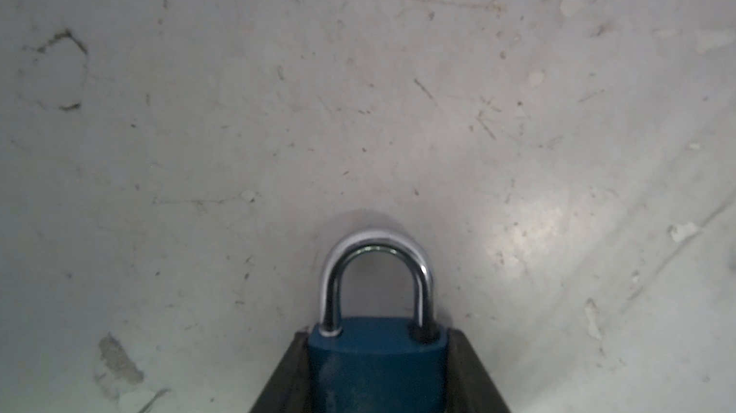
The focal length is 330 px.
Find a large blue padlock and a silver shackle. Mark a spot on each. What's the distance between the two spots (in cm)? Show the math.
Large blue padlock: pixel (377, 359), depth: about 8.1 cm
Silver shackle: pixel (371, 239), depth: about 9.0 cm
Gap across the image: about 2.6 cm
Depth gap = 9.0 - 8.1 = 0.9 cm
Straight-line distance = sqrt(gap across the image^2 + depth gap^2) = sqrt(2.6^2 + 0.9^2) = 2.8 cm
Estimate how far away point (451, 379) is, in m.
0.082
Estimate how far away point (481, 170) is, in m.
0.089
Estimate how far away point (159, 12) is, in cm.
8.8
